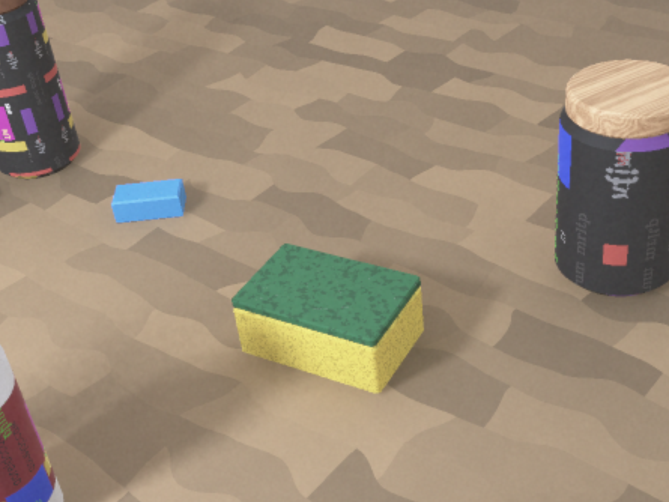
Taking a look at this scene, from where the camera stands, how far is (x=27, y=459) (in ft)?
1.471

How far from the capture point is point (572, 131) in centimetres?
52.3

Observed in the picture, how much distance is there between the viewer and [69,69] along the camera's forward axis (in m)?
0.910

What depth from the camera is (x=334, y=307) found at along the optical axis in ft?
1.716

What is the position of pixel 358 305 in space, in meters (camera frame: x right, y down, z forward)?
(0.013, 0.030, 0.522)

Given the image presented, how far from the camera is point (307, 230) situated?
2.152ft

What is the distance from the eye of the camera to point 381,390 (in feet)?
1.710

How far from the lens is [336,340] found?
0.513 m

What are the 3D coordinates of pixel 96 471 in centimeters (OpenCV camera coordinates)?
(-12.2, 11.3, 50.0)

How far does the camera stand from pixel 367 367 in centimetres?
51.2

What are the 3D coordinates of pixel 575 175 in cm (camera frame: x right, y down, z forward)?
(13.2, -4.2, 53.2)

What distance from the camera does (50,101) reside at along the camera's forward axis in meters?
0.724
